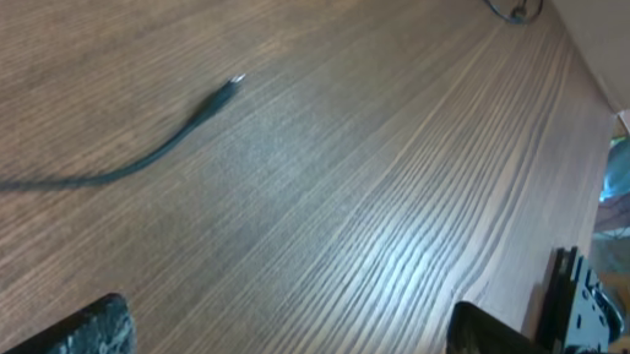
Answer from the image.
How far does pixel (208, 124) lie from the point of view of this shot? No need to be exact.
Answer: Roughly 24 centimetres.
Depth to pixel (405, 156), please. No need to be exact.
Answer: Roughly 34 centimetres.
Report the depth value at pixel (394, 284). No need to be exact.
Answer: Roughly 29 centimetres.
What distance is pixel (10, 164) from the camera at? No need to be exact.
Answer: Roughly 17 centimetres.
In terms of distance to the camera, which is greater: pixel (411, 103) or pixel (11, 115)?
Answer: Pixel (411, 103).
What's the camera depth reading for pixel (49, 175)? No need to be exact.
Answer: Roughly 18 centimetres.
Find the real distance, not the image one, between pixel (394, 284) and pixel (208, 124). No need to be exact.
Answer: Roughly 17 centimetres.
